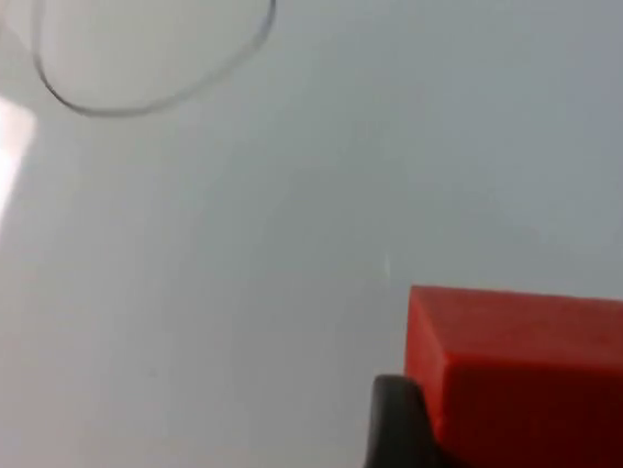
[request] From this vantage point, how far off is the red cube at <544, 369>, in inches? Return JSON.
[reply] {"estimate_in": 3.6}
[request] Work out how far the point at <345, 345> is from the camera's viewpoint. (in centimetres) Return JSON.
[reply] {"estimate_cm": 32.1}
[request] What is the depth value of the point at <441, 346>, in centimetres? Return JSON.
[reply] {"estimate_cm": 9.8}
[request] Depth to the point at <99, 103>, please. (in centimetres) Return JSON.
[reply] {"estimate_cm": 35.4}
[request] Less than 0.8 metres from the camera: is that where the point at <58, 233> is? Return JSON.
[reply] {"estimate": true}
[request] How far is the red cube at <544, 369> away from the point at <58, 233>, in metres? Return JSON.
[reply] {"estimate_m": 0.298}
